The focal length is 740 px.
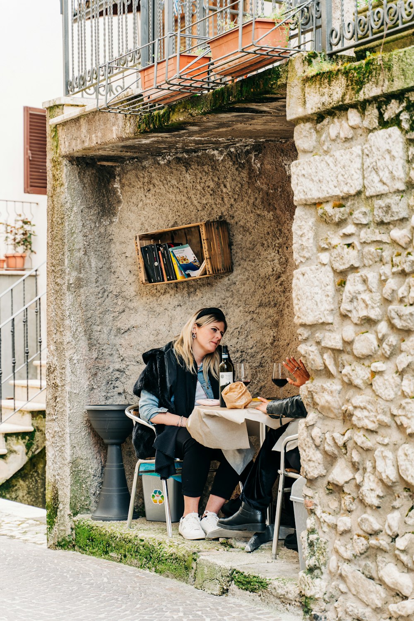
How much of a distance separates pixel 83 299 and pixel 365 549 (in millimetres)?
2941

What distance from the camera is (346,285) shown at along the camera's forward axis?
10.8 ft

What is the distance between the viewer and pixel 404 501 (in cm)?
302

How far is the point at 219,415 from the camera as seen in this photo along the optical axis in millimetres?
4227

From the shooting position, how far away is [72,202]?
5.34m

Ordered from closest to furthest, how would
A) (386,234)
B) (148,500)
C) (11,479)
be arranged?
(386,234)
(148,500)
(11,479)

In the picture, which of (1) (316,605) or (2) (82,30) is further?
(2) (82,30)

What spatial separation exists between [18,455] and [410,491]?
5.22 m

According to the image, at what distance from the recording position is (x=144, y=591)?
408 centimetres

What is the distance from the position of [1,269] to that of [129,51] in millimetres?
5594

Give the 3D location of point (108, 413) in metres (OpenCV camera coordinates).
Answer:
(-0.70, 0.73, 5.23)

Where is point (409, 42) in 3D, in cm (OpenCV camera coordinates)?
(97, -128, 354)

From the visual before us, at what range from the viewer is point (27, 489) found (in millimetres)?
7461

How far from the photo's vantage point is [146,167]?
5.46 metres

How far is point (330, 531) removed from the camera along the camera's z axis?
3.38 m

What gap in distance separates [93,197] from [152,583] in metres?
2.73

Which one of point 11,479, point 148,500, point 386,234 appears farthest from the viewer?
point 11,479

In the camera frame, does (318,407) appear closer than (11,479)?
Yes

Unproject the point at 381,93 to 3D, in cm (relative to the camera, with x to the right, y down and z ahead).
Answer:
(73, -91, 309)

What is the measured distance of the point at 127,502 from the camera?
522 cm

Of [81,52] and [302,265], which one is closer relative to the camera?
[302,265]

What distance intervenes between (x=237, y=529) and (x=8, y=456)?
3.76m

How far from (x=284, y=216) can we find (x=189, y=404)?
1397mm
